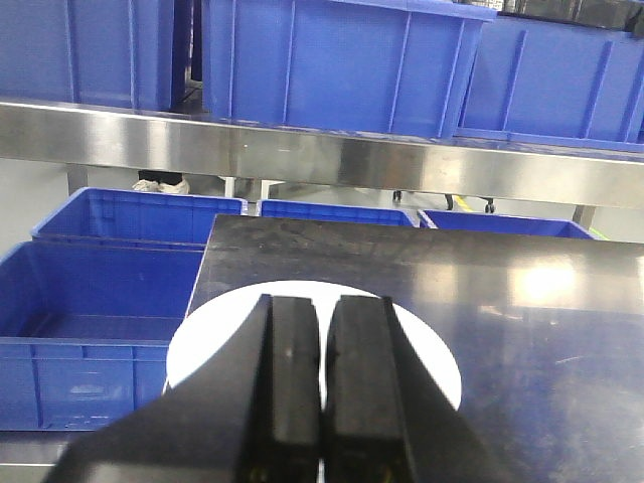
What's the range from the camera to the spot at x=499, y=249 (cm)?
Roughly 59.0 cm.
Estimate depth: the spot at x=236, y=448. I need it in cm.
Estimated at 6.1 cm.
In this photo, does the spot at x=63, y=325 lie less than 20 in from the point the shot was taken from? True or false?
False
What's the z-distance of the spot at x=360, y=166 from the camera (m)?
I'd estimate 0.594 m.
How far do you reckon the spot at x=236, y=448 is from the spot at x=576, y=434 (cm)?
Close to 33.4 cm.
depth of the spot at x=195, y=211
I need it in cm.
I'd say 127.7 cm.
